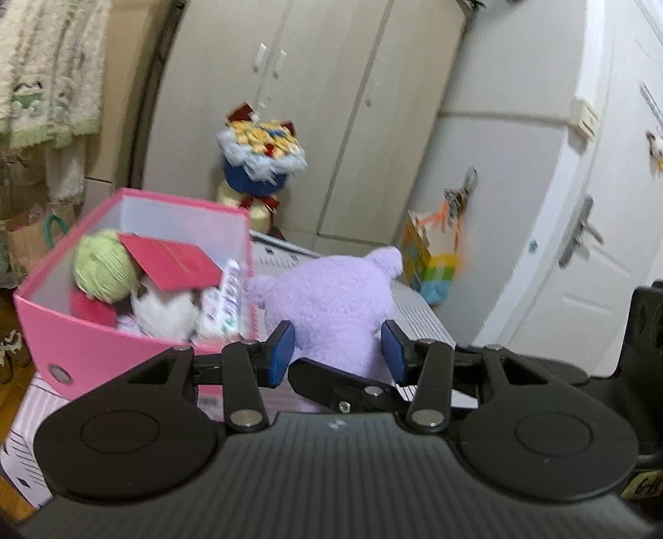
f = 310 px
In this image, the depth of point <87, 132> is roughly 745 mm.
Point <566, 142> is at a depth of 585 mm.
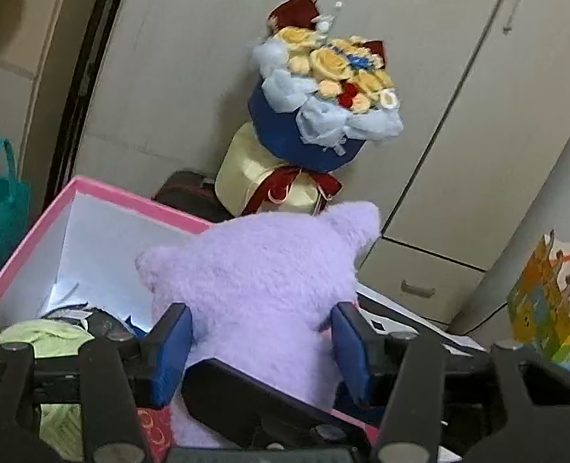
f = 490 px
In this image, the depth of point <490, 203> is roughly 1102 mm.
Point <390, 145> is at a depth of 1010 mm.
